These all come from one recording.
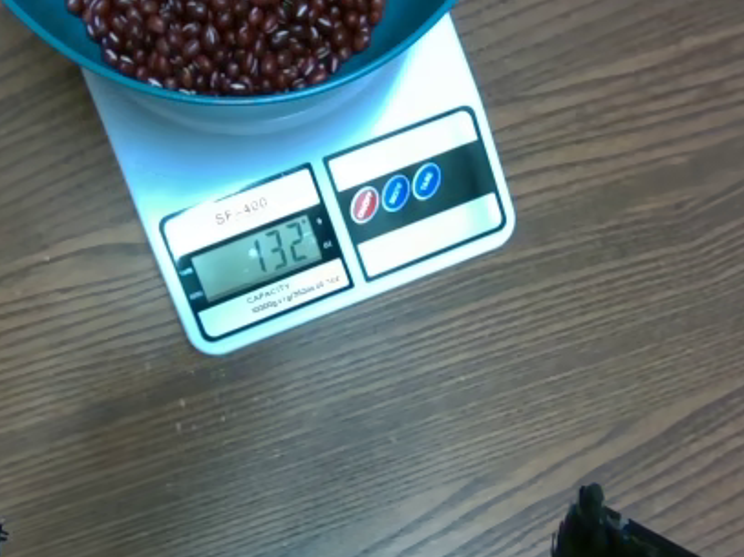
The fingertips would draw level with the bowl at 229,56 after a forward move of 15.7 cm.
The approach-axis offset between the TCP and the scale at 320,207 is 17.5 cm.
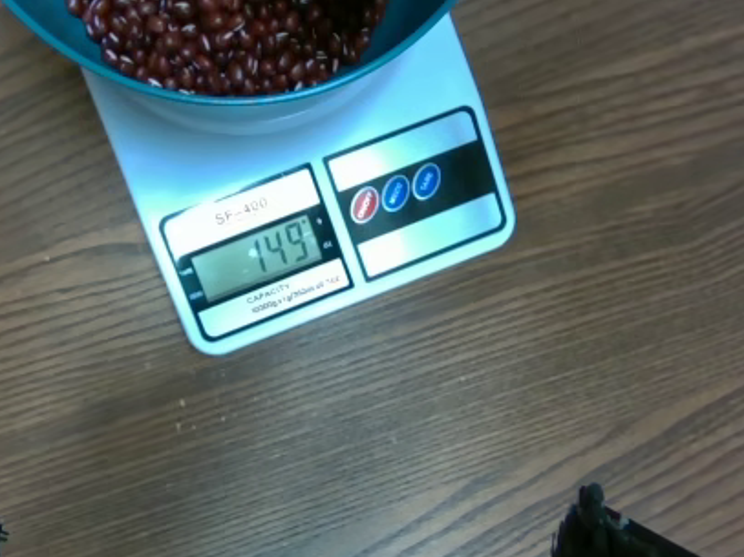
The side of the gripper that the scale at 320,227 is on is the right.
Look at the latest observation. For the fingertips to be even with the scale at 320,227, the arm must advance 17.2 cm.
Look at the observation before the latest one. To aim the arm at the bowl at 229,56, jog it 1.9 cm to the left and 6.4 cm up.
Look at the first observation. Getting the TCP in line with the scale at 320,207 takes 1.5 cm to the right and 0.5 cm up.
